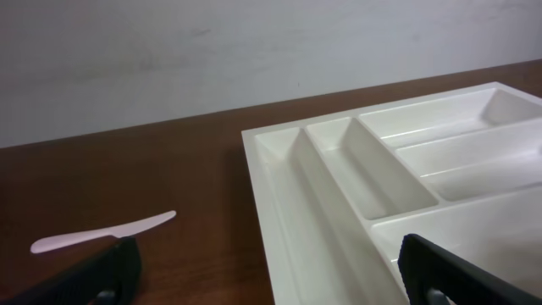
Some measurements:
The camera sees point <212, 274> at a depth of 28.0 centimetres.
The distance from the camera to point <380, 124> is 43.2 centimetres.
Point <26, 221> sits deeper in the scene than point <362, 280>, by 13.4 centimetres.
Weighing point <249, 268> against point <491, 34> for camera distance, the nearer is point <249, 268>.
The scene depth at point <357, 102> is 57.4 centimetres.
